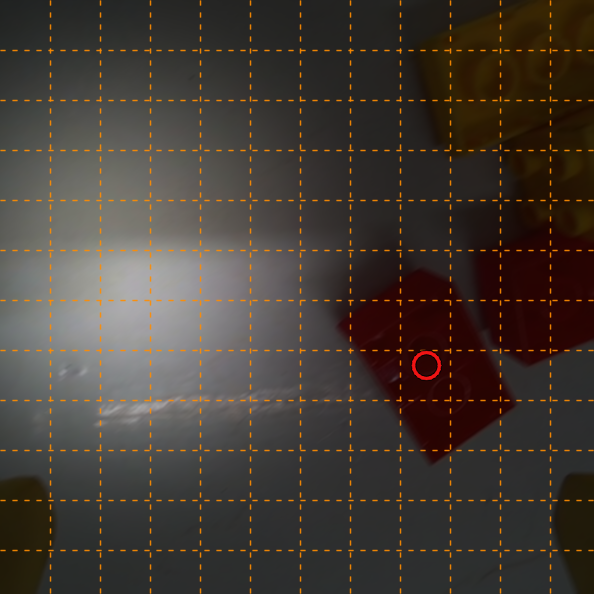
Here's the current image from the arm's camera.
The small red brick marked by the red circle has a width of 3.1 centimetres.
